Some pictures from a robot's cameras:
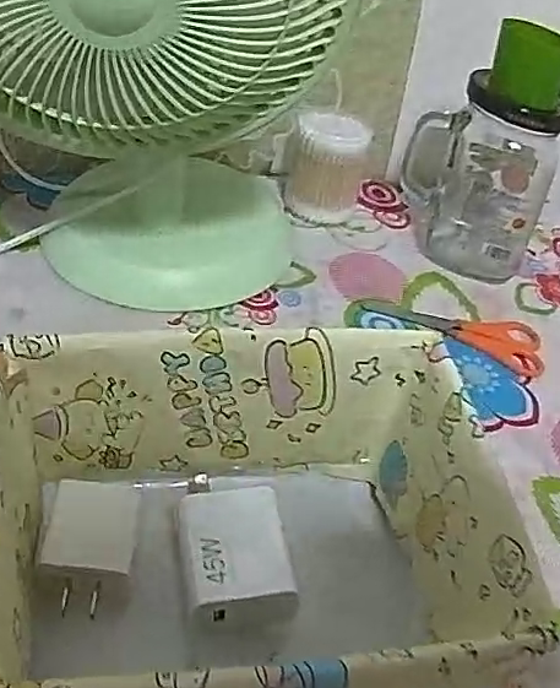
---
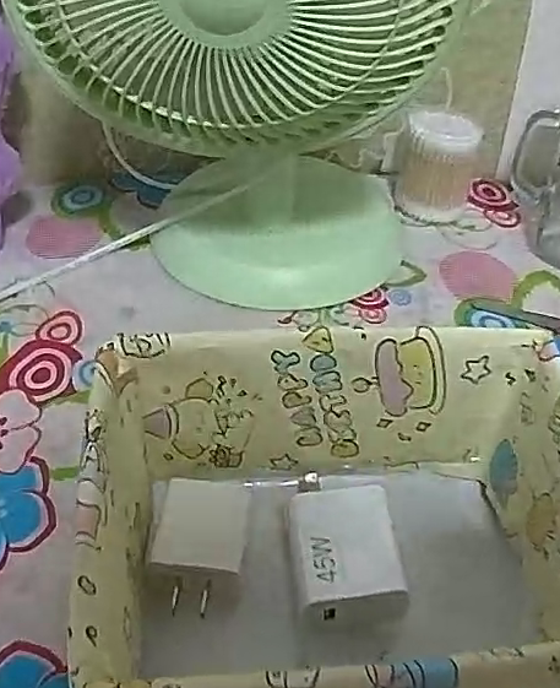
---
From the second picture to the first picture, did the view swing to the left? no
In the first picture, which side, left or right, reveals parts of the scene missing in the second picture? right
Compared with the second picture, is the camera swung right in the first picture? yes
